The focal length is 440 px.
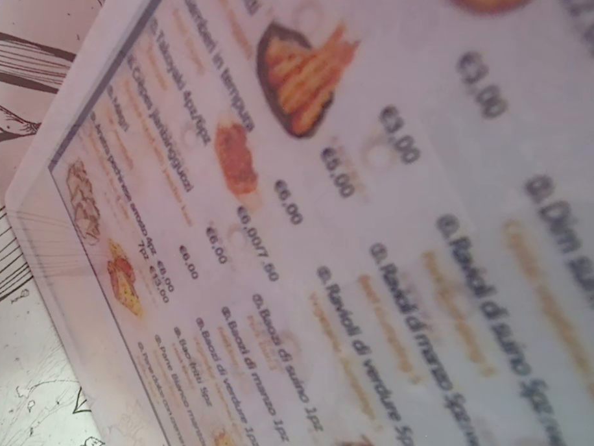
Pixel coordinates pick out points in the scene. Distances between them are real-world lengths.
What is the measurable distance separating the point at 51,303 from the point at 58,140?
7.8 centimetres

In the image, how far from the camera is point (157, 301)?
130 millimetres

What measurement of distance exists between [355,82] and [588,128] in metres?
0.031

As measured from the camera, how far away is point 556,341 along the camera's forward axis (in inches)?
3.14

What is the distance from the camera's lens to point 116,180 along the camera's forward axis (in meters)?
0.128

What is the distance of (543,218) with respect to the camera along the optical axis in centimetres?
7.7

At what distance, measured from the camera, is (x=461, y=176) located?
81mm

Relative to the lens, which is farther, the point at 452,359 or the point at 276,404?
the point at 276,404

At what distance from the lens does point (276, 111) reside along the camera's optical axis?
0.093m

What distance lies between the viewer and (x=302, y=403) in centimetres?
10.8

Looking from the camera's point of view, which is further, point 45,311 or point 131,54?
point 45,311

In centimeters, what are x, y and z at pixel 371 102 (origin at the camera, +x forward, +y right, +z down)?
(8.4, 1.1, -1.9)

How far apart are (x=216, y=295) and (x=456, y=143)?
63 mm

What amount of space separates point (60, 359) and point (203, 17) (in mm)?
159

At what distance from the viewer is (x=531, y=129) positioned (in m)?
0.075

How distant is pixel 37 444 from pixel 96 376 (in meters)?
0.044

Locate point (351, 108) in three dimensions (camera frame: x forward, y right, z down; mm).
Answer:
(86, 8, -19)

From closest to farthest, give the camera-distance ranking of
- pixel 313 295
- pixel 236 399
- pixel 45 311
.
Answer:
pixel 313 295 < pixel 236 399 < pixel 45 311

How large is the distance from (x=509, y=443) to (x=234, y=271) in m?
0.059

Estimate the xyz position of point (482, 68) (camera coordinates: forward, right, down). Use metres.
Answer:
(0.076, 0.024, -0.020)

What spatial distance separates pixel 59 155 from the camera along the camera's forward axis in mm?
142

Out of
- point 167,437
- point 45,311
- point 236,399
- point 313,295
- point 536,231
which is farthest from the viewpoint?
point 45,311

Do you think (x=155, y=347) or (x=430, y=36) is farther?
(x=155, y=347)
